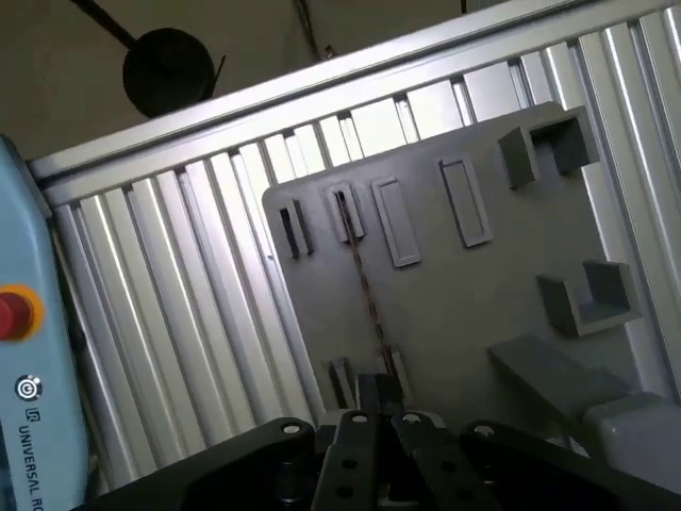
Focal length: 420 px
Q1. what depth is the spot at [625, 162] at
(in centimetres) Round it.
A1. 28 centimetres, roughly.

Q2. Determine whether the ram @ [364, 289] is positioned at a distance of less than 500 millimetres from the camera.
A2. yes

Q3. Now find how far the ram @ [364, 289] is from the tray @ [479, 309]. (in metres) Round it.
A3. Roughly 0.08 metres.

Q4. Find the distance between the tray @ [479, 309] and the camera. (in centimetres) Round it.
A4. That's 28 centimetres.

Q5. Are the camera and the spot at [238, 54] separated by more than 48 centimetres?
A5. yes

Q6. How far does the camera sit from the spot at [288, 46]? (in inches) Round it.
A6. About 43 inches from the camera.

